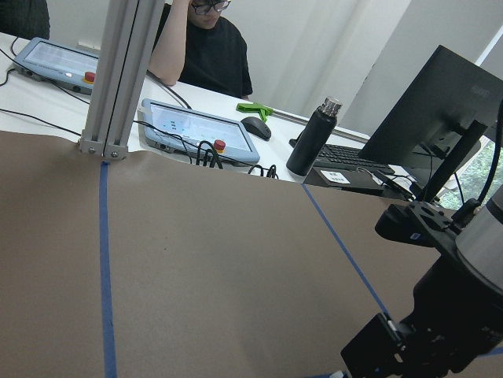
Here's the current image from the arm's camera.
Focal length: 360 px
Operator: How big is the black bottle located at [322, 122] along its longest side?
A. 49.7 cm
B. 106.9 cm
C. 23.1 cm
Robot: C
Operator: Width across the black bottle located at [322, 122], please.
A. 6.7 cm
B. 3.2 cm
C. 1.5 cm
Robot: A
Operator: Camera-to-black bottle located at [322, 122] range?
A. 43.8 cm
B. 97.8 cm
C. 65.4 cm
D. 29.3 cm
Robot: B
